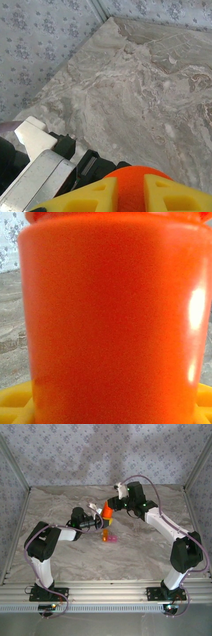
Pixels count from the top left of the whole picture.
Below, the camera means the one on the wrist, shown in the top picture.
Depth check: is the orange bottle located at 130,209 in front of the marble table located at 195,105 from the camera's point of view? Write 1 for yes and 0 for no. 1
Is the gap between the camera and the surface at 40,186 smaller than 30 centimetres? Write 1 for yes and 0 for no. 1
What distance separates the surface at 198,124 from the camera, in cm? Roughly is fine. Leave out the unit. 34
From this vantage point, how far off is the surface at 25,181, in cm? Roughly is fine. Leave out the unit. 11
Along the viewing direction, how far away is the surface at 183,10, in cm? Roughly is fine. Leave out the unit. 47
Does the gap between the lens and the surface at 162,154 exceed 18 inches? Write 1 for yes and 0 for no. 0
